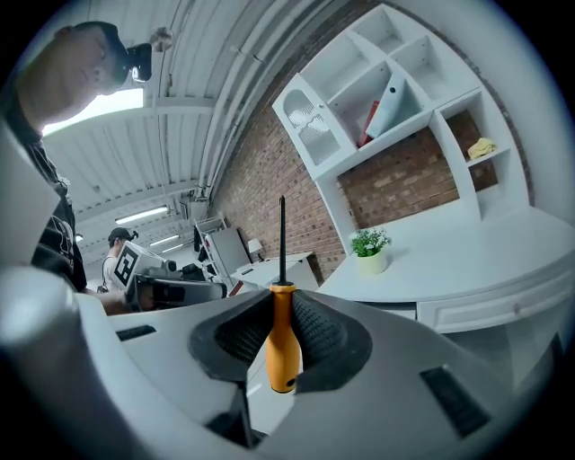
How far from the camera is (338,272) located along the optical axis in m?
0.642

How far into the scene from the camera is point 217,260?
89.59 inches

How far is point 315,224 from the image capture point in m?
1.257

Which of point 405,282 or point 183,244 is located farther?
point 183,244

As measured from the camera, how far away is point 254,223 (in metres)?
2.072

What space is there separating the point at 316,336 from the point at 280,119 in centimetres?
106.7

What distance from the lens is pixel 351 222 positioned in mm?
909

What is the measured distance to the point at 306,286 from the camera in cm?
122.4

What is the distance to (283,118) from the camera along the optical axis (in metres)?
0.764

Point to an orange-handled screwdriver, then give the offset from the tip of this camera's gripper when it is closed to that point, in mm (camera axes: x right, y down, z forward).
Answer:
(283, 346), offset (6, 55, -8)

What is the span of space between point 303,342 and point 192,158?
2.960 meters

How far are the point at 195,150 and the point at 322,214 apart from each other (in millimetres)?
2374

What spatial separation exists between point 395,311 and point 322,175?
0.741 metres

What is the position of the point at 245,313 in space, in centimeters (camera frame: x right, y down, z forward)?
(-2.4, 5.3, 7.3)

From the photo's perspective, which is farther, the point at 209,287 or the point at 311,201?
the point at 311,201

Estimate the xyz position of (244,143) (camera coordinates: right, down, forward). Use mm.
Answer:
(-557, -1149, 1666)

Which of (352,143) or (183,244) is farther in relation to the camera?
(183,244)

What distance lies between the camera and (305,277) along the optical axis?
1238mm
